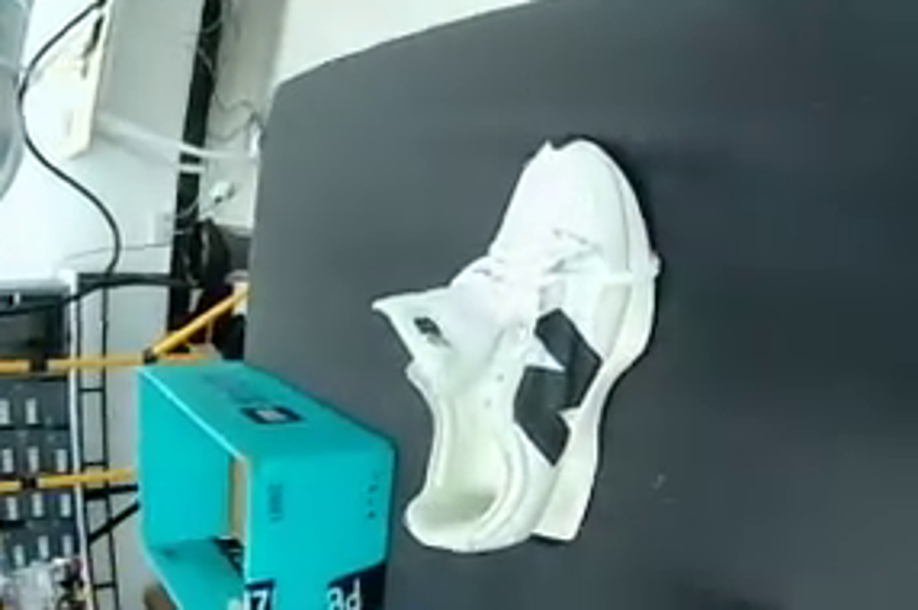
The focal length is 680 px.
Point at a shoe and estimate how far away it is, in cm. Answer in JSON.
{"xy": [524, 351], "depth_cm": 41.3}
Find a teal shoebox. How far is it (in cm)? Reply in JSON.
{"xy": [268, 489], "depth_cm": 58.1}
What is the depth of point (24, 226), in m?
2.632
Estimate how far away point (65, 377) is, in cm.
261.8
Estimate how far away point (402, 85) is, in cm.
62.1
